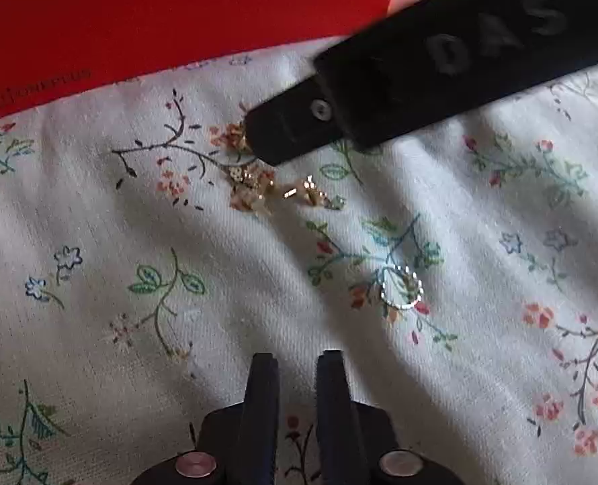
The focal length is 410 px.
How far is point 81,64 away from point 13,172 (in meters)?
0.049

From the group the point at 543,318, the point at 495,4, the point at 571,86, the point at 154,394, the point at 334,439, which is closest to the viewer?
the point at 495,4

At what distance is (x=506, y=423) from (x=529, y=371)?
1.9 centimetres

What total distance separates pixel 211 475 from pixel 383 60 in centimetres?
7.4

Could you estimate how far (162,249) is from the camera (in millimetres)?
150

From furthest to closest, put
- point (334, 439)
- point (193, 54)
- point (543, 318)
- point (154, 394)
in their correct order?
point (193, 54) → point (543, 318) → point (154, 394) → point (334, 439)

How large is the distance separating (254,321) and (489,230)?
0.088 meters

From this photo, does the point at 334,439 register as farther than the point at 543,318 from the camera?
No

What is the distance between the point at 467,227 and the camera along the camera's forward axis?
16.6 cm

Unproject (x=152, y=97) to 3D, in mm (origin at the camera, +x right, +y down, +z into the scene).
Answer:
(-56, -55, 175)

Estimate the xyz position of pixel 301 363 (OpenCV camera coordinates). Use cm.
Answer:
(0.1, 3.4, 13.8)

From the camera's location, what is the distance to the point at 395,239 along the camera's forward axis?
0.526 ft

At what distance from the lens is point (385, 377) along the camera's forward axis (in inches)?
5.36

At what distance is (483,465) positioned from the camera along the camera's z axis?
0.122 meters

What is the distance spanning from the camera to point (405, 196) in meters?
0.169

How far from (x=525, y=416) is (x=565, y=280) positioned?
0.055m

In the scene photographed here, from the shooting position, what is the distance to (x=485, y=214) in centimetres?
17.0

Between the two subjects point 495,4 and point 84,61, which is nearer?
point 495,4

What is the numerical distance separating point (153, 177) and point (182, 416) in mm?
79

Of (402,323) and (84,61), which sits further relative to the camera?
(84,61)

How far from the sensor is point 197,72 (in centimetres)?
18.4

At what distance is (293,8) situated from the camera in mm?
185

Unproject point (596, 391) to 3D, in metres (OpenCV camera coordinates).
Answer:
(0.098, 0.050, 0.135)
